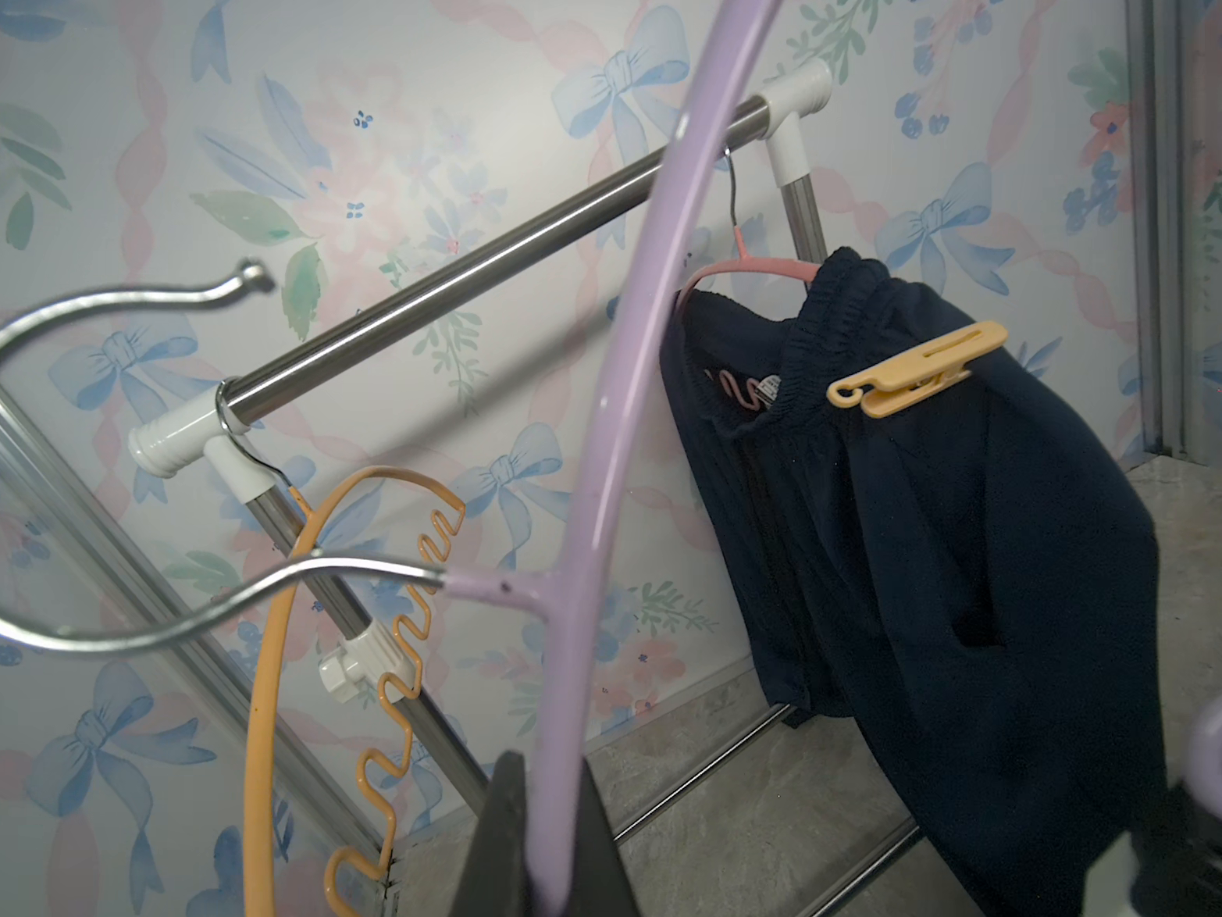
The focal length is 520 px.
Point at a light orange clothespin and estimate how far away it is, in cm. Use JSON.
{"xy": [924, 369], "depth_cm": 22.0}
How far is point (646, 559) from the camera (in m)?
0.671
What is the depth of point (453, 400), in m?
0.579
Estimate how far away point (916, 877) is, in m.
0.439
